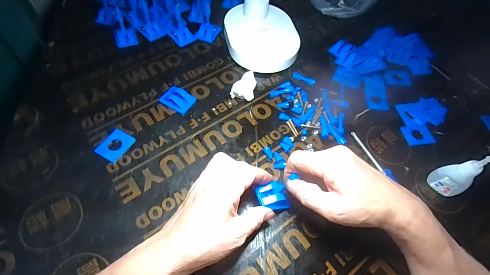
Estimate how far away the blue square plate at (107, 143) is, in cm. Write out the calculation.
Opposite edges: (103, 157), (127, 133)
Real span ≈ 4.4 cm
Apparent span = √((127 − 103)² + (157 − 133)²) = 34 px
Focal length ≈ 270 px
Depth = focal length × real span / apparent span = 270 × 4.4 / 34 = 34.9 cm
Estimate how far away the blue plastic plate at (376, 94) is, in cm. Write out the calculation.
Opposite edges: (373, 75), (379, 110)
Real span ≈ 5.7 cm
Apparent span = √((379 − 373)² + (110 − 75)²) = 36 px
Depth = focal length × real span / apparent span = 270 × 5.7 / 36 = 42.8 cm
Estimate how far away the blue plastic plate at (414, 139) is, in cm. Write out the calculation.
Opposite edges: (400, 128), (435, 142)
Real span ≈ 5.5 cm
Apparent span = √((435 − 400)² + (142 − 128)²) = 38 px
Depth = focal length × real span / apparent span = 270 × 5.5 / 38 = 39.1 cm
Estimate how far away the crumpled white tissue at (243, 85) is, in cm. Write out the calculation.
Opposite edges: (249, 70), (249, 101)
Real span ≈ 4.5 cm
Apparent span = 101 − 70 = 31 px
Depth = focal length × real span / apparent span = 270 × 4.5 / 31 = 39.2 cm
